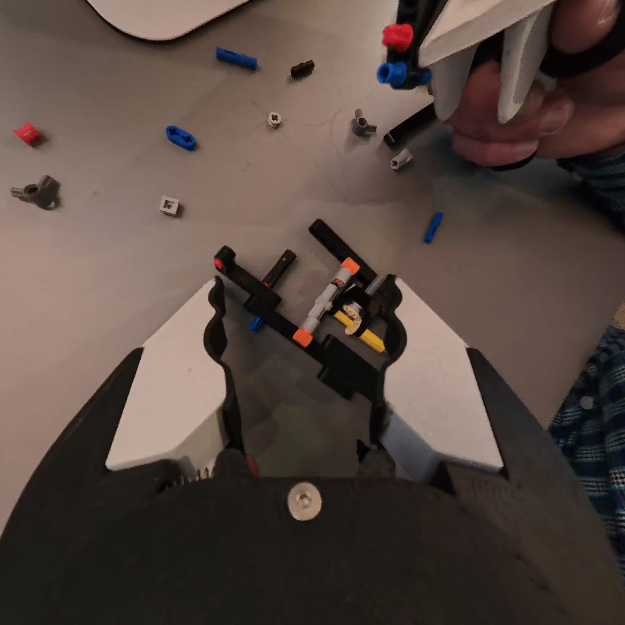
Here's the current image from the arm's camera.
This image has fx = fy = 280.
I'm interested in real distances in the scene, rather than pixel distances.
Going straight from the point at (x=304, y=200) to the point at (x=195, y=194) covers 6.4 cm.
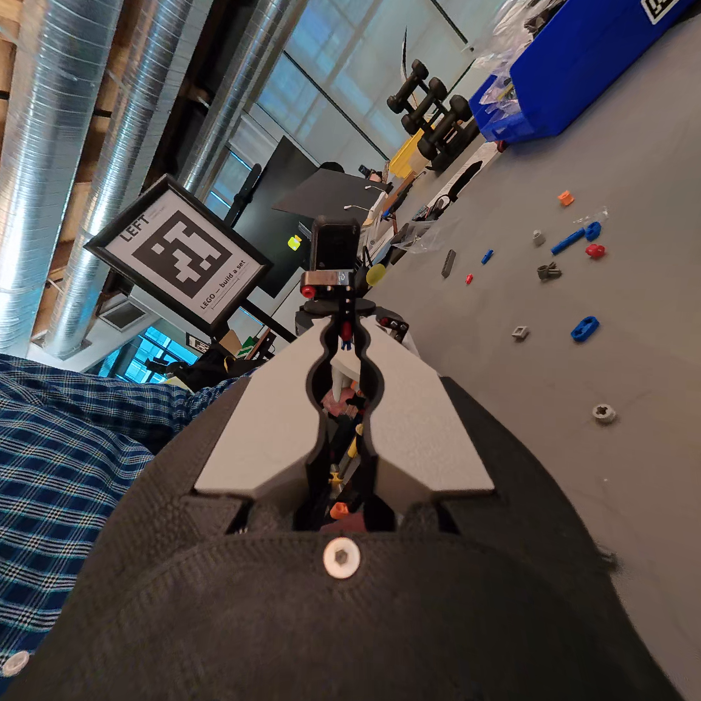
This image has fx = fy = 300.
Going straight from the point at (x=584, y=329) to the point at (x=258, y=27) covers 490.5 cm.
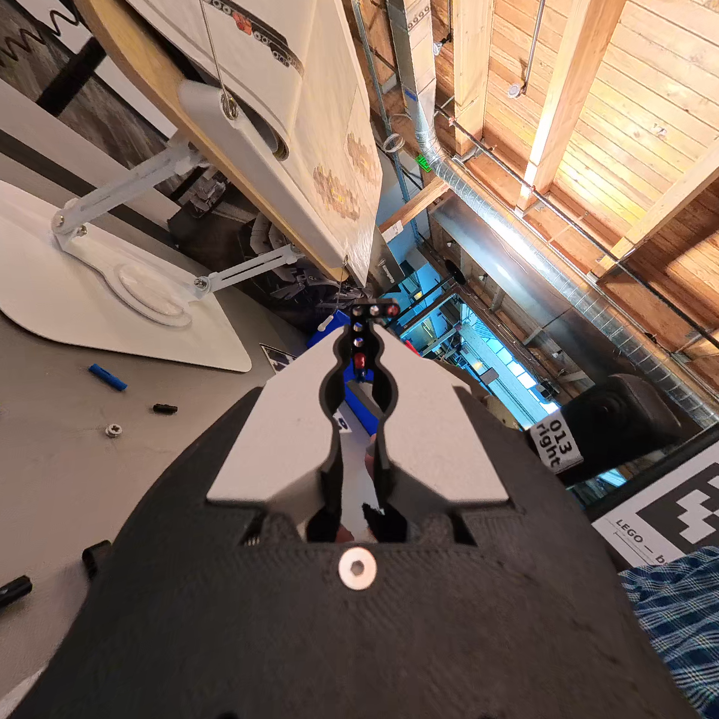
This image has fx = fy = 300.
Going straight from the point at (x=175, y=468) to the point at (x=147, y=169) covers 23.8 cm.
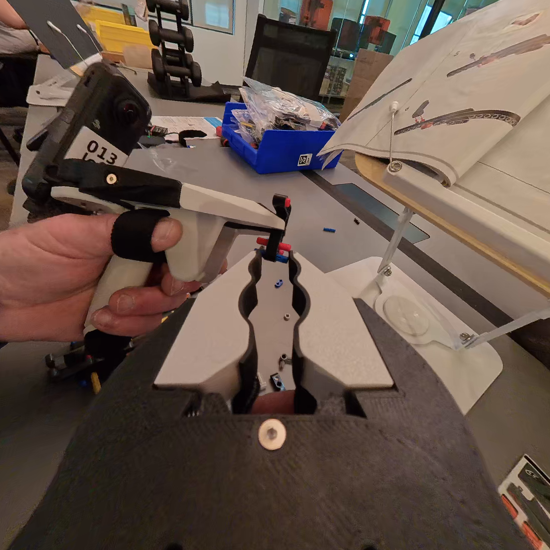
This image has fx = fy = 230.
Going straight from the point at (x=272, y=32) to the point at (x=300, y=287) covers 166.1 cm.
